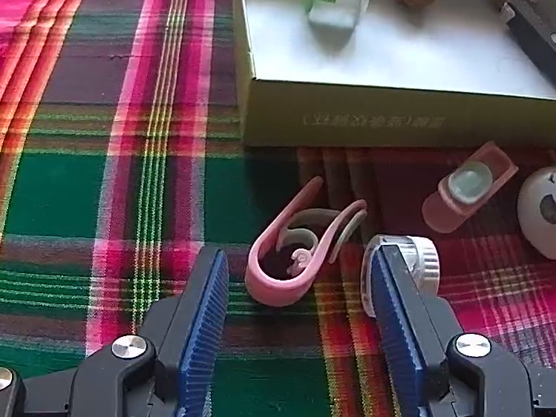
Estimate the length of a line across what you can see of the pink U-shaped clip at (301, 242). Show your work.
Physical span: about 2.2 cm
Opposite edges: (274, 218), (324, 263)
Span in the image = sqrt((324 - 274)^2 + (263 - 218)^2) = 67 px
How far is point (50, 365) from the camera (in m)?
0.116
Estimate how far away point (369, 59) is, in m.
0.230
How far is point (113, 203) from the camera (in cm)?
15.7
